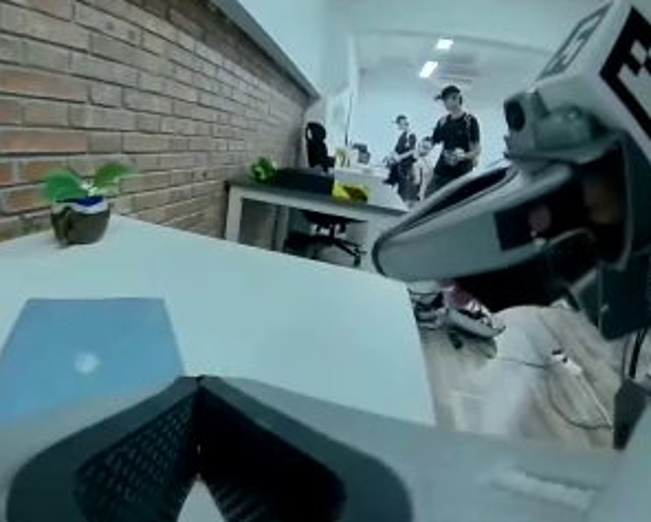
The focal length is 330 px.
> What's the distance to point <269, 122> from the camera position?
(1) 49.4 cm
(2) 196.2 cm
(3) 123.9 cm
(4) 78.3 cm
2
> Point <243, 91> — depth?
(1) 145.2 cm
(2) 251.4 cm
1
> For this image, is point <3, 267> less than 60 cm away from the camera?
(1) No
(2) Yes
2
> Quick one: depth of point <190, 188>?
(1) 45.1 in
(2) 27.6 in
1
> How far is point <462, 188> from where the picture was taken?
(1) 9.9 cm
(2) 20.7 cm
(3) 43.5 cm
2
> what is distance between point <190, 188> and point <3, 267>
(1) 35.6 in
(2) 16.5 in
1
